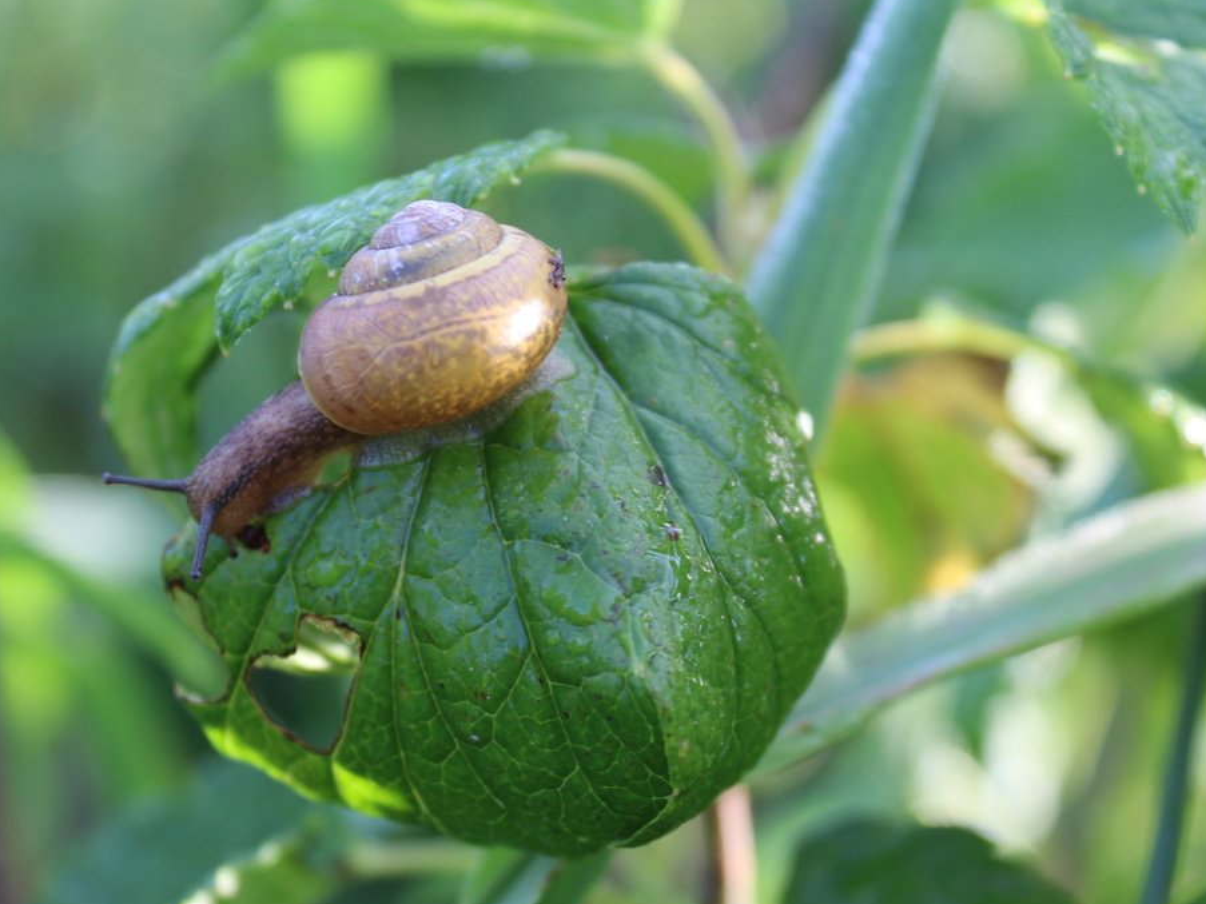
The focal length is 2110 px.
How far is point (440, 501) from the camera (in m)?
0.122
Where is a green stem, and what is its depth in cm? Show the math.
Position in the image: (715, 135)
Endpoints: (668, 46), (740, 263)
Size in the image = sqrt((740 - 668)^2 + (263 - 46)^2) = 229 px
True size ≈ 1.9 cm
Depth = focal length * true size / size in the image = 2110 * 1.9 / 229 = 17.5 cm
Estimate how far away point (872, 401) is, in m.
0.195
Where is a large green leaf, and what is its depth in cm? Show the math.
Position in the image: (554, 589)
Endpoints: (267, 769), (799, 437)
Size in the image = sqrt((799 - 267)^2 + (769 - 437)^2) = 627 px
True size ≈ 3.6 cm
Depth = focal length * true size / size in the image = 2110 * 3.6 / 627 = 12.1 cm
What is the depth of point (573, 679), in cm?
11.8
